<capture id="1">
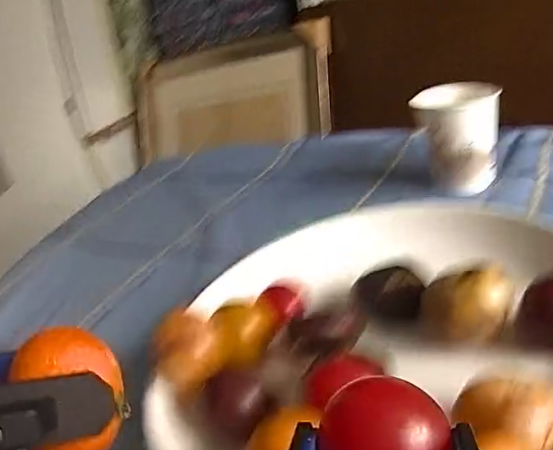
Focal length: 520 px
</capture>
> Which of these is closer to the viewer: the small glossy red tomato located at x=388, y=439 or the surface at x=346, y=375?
the small glossy red tomato located at x=388, y=439
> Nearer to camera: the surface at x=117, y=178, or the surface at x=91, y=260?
the surface at x=91, y=260
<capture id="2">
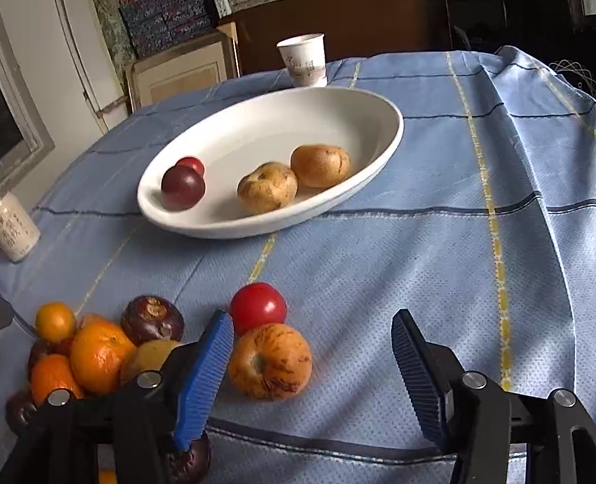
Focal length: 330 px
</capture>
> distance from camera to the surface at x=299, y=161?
24.0 cm
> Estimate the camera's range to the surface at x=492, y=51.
87.0 cm
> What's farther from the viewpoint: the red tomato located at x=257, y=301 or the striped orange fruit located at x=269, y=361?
the red tomato
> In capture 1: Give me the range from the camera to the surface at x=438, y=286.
25.8 cm
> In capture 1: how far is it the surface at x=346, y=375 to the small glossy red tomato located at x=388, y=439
10.0 cm
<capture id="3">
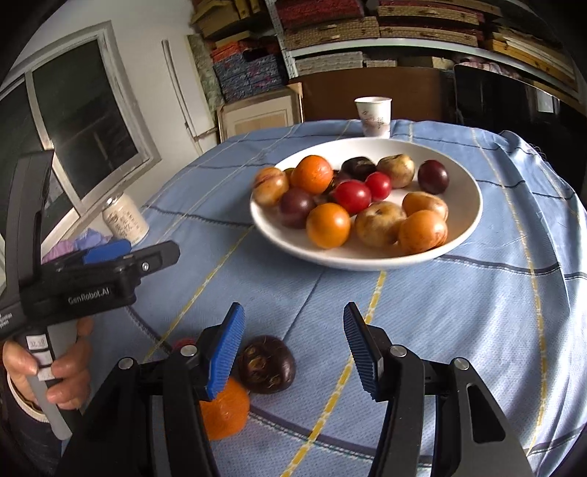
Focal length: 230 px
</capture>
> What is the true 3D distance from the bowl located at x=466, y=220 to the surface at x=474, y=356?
11.3 cm
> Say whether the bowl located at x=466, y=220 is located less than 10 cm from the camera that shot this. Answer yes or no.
no
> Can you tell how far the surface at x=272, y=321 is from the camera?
17.0 cm
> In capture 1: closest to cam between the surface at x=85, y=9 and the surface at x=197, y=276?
the surface at x=197, y=276
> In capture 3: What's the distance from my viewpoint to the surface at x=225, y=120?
134.0 cm
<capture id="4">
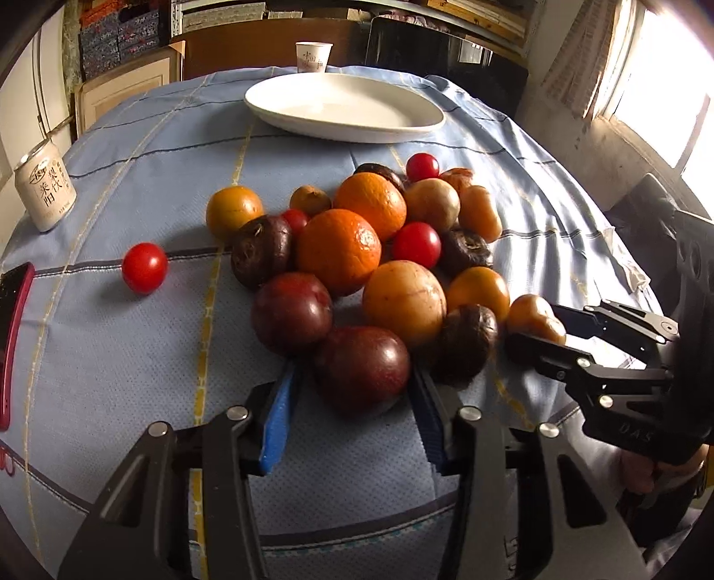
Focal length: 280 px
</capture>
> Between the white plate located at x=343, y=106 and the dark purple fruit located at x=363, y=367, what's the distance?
37.1 cm
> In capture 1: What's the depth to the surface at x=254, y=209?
51.9 cm
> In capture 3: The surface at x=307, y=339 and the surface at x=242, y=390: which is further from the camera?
the surface at x=307, y=339
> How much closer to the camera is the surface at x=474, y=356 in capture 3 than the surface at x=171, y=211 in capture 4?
7.1 cm
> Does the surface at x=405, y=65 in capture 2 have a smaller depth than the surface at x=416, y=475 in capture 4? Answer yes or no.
no
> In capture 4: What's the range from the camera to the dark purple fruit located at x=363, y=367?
9.6 cm
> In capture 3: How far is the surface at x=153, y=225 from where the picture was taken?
35.4 cm
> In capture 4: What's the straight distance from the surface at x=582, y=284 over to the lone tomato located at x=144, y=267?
35.0 cm
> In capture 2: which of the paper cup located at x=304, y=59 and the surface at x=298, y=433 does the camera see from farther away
the paper cup located at x=304, y=59
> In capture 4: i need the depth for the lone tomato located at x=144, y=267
12.2 cm
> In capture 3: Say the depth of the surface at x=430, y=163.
20.8 cm
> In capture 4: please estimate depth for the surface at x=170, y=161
21.4 cm
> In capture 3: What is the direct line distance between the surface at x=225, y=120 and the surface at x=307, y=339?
160.9 cm
